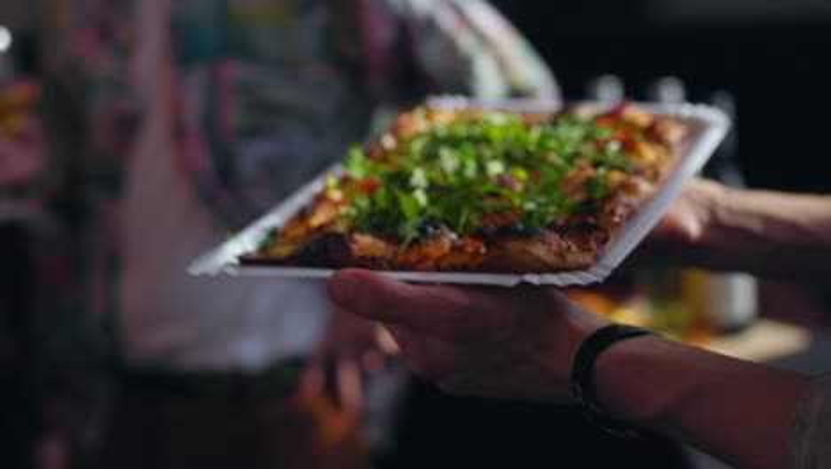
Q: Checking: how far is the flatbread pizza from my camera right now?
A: ~981 millimeters
